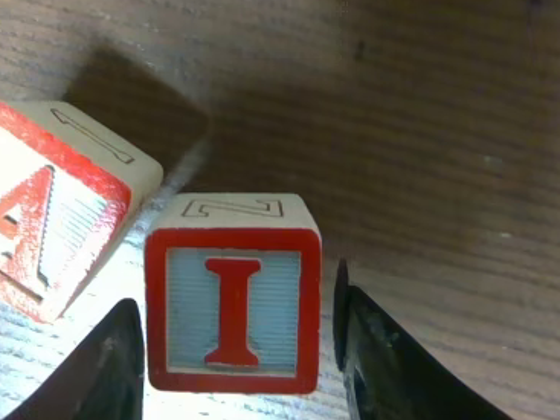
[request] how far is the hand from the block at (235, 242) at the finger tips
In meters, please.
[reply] I estimate 0.023 meters.
